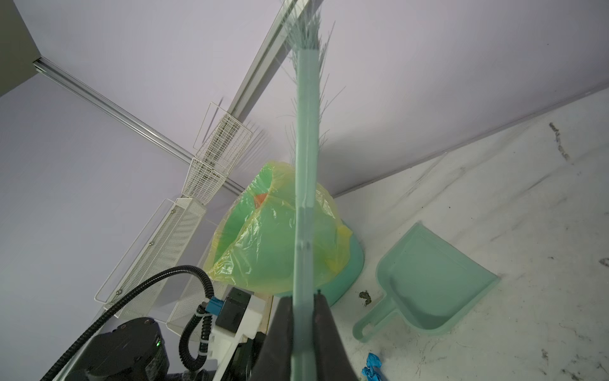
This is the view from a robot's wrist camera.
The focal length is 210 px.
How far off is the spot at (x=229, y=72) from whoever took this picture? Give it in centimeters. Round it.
48cm

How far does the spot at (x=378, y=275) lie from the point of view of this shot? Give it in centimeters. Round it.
39cm

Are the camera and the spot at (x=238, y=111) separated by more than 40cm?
Yes

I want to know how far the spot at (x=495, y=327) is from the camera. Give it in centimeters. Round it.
26cm

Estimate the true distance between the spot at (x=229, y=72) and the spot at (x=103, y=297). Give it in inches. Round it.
28in

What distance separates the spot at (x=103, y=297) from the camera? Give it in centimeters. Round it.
63cm

